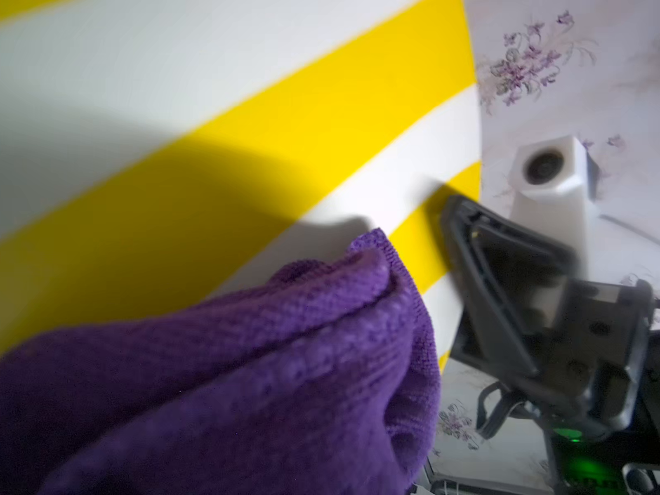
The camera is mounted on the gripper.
Give me the depth of pixel (x=559, y=91). -> ~499 millimetres.
Quick one: pixel (x=532, y=50) or pixel (x=649, y=301), which is farther out from the camera? -> Pixel (x=532, y=50).
I'd like the distance from the camera to pixel (x=548, y=182). -> ~169 millimetres.
Could you estimate how far pixel (x=467, y=244) is from the camera? -> ~116 millimetres.
camera to pixel (x=589, y=73) distance pls -> ~475 millimetres.
I want to know how far pixel (x=467, y=244) is from pixel (x=589, y=73). -> ~595 millimetres.
